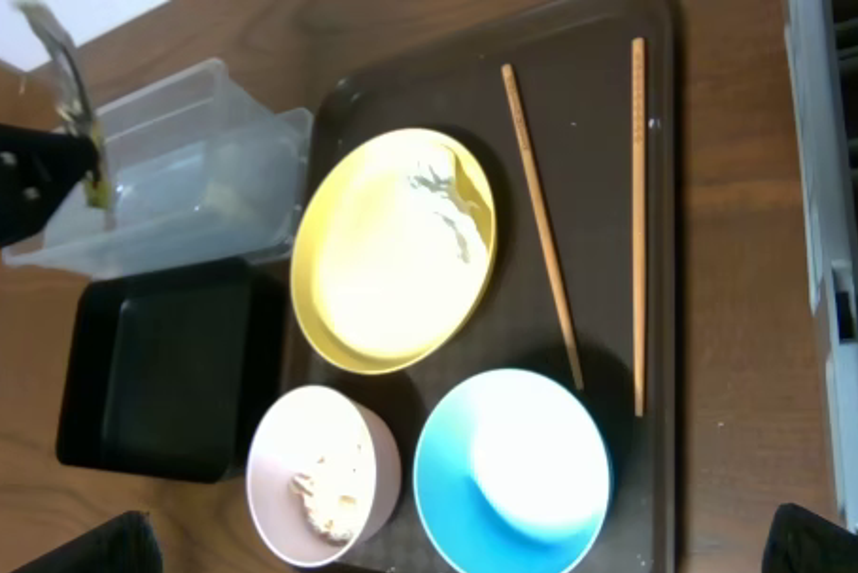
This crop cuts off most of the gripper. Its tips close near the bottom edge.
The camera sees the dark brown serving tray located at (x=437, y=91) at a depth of 469 mm.
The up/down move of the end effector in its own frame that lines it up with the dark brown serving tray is 48 mm up.
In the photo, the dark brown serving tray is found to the left of the gripper.
